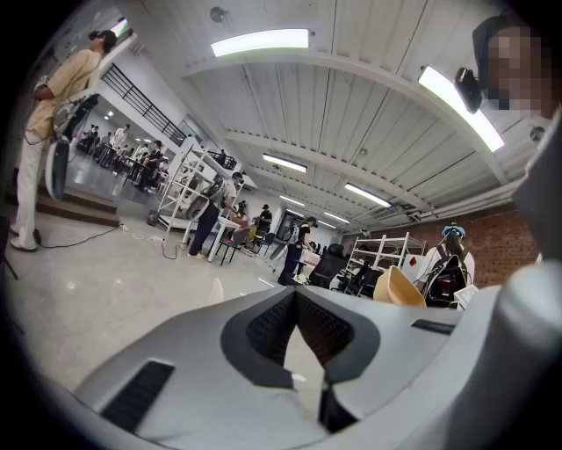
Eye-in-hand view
- What is the direct line distance between the surface at x=186, y=195 and the surface at x=230, y=149? Report lengths in feet. No need to be exact.
- 6 ft
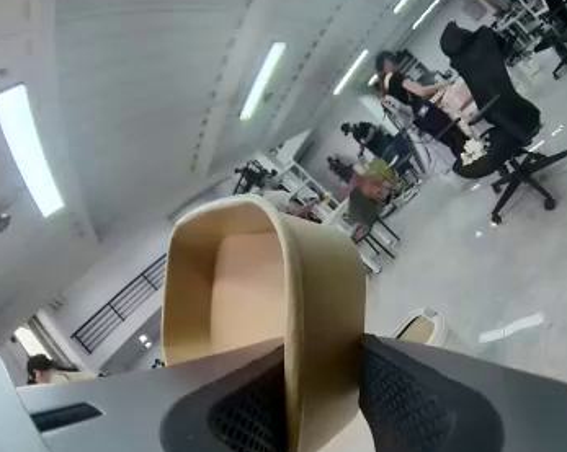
- What is the direct line distance between the bin at x=422, y=328 and the surface at x=273, y=33? Report lengths in feet. No need to be exact.
- 11 ft
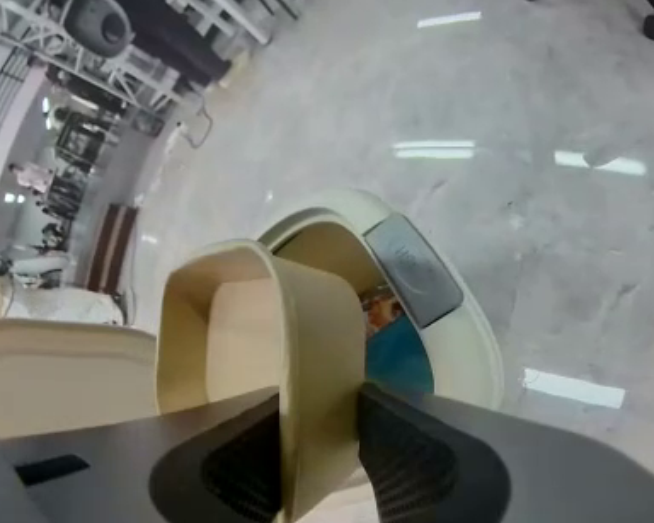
- What is the direct line distance between the surface at x=545, y=232 and the surface at x=162, y=225? Report lengths in feet. No need to be exact.
- 6 ft
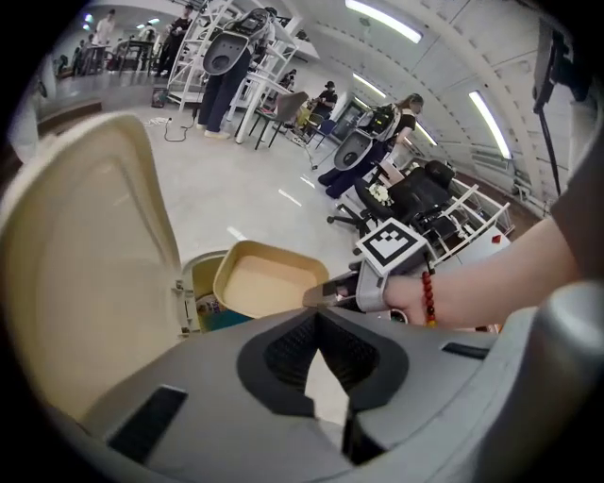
- What is the direct line distance between the surface at x=402, y=177 and the container at x=269, y=284? Report lengths in feet. No need to be exact.
- 7 ft
